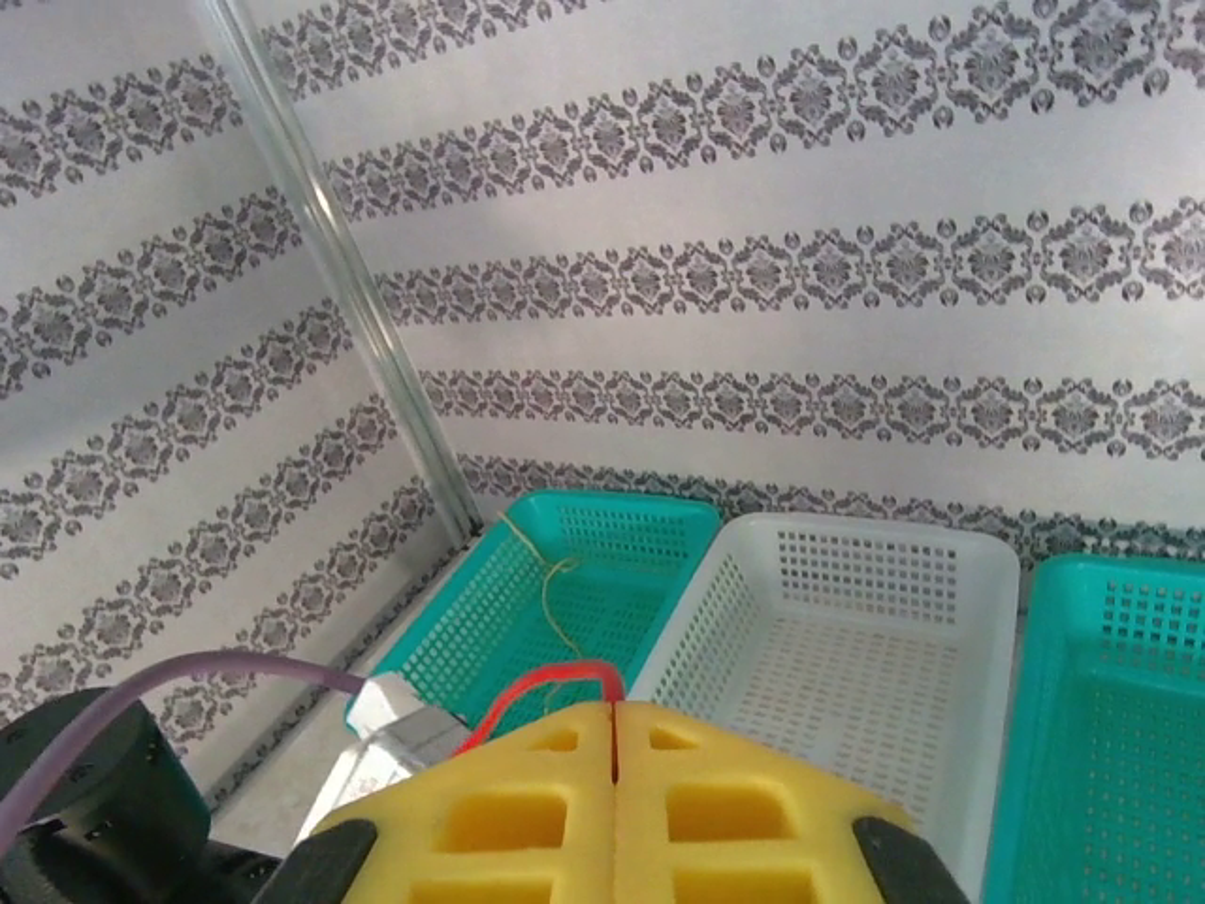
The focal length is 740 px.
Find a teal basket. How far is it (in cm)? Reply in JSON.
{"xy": [1102, 791], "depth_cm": 53.6}
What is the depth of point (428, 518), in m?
1.056
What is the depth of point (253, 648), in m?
0.852
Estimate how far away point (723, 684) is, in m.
0.689
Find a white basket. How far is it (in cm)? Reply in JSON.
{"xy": [848, 641], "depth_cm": 70.6}
